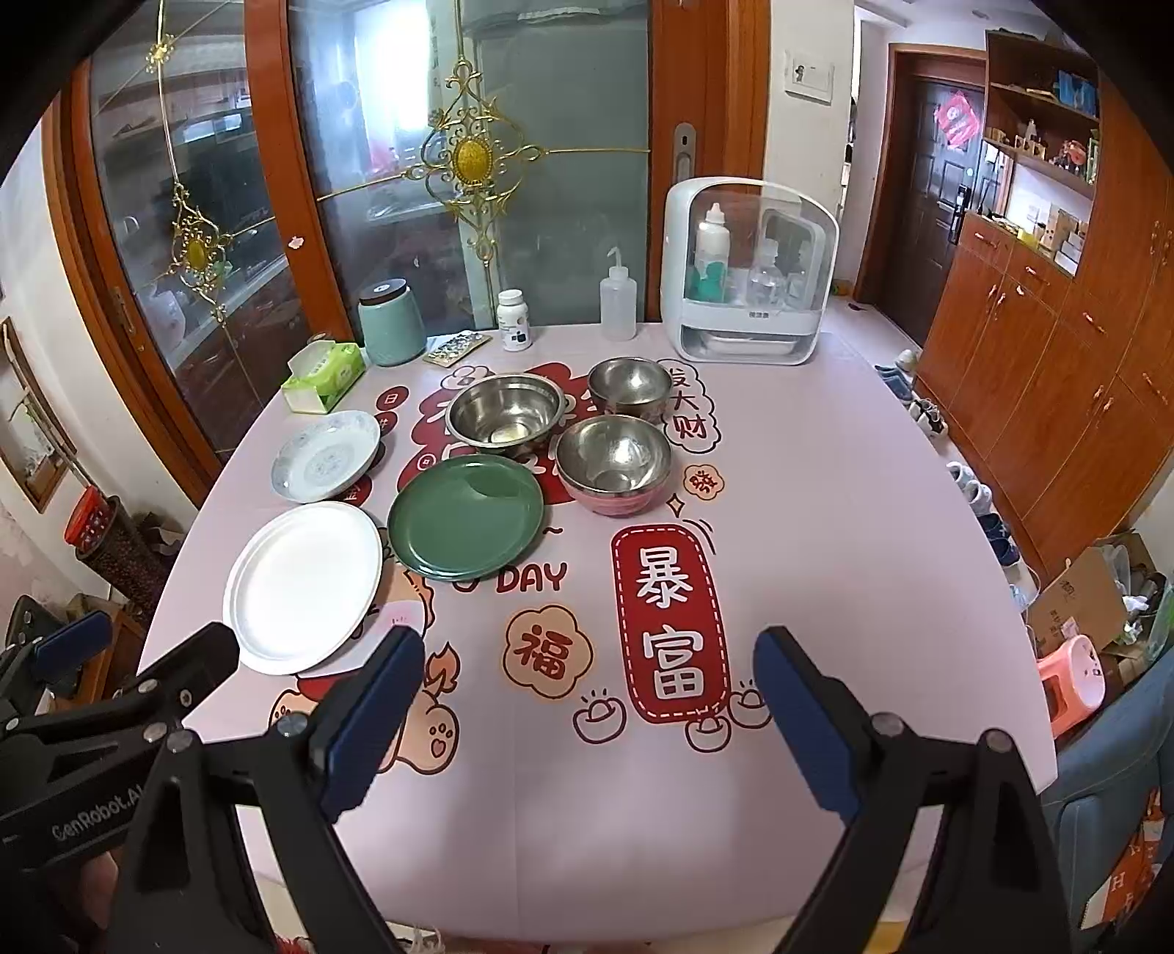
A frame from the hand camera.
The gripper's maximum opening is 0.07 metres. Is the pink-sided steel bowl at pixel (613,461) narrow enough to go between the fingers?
No
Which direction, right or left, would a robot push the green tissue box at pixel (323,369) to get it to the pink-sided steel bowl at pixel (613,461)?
Right
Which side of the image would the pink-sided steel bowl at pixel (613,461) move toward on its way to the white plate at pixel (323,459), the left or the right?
Left
